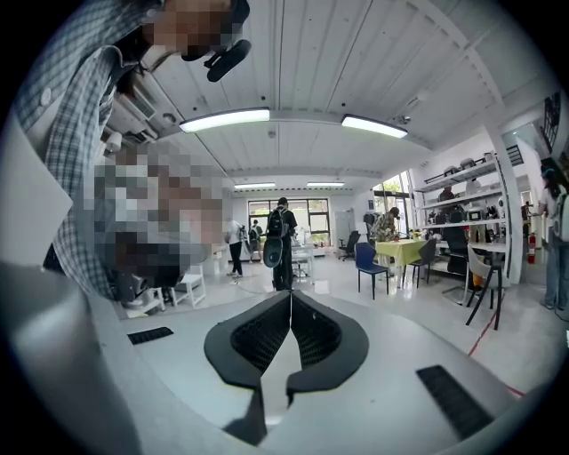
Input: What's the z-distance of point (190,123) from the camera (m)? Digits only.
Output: 1.26
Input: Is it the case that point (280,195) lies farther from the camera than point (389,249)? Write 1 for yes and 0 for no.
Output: 1
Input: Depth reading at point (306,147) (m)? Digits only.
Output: 2.67
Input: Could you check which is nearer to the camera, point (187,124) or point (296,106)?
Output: point (187,124)
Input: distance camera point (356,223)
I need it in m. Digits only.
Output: 5.00
